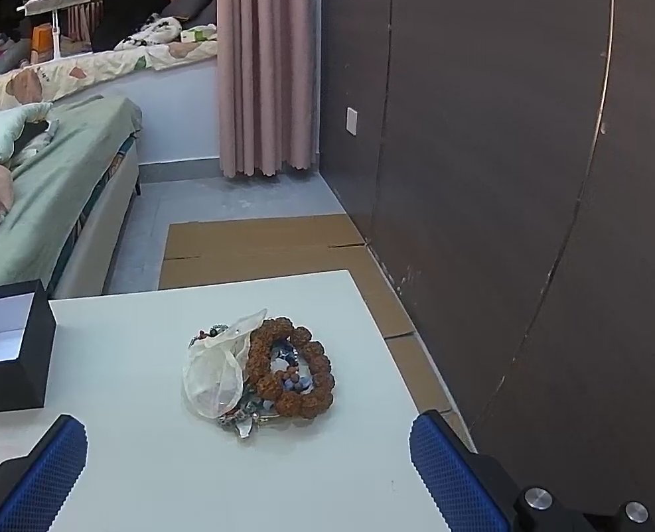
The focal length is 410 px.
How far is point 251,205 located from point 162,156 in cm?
54.4

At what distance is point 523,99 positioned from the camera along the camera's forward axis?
0.603m

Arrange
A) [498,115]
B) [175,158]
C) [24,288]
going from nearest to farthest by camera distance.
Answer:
[24,288] → [498,115] → [175,158]

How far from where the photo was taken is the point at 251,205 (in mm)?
1628

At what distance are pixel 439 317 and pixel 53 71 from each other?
5.913 feet

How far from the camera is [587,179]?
49.6 centimetres

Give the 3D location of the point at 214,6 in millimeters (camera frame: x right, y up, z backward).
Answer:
(-458, 1230, -1585)

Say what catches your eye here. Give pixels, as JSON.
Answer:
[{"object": "clear pouch", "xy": [218, 374]}, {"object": "brown beaded bracelet", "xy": [292, 371]}]

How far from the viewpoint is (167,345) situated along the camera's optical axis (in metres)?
0.356

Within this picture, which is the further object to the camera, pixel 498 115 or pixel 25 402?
pixel 498 115

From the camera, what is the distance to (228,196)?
5.520ft

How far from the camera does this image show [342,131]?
5.079 feet

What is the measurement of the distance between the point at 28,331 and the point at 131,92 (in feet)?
5.320

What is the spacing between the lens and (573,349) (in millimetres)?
535

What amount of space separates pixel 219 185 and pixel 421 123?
1.089 metres

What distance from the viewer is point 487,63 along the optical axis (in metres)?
0.674

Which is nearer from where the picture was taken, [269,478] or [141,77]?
[269,478]

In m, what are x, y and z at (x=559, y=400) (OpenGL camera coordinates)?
(0.385, -0.201, -0.558)
